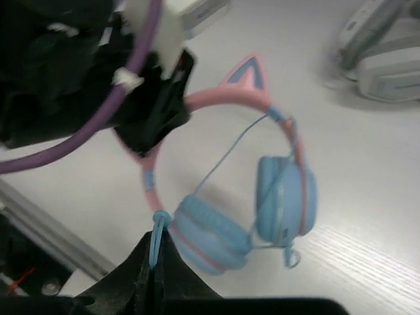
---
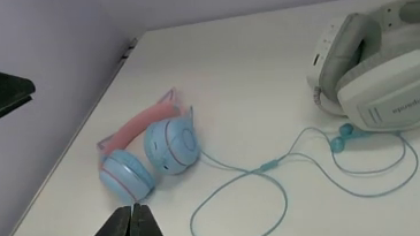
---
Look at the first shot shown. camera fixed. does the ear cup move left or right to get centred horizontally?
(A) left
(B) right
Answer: A
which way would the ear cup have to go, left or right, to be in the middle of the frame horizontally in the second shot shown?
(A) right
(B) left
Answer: A
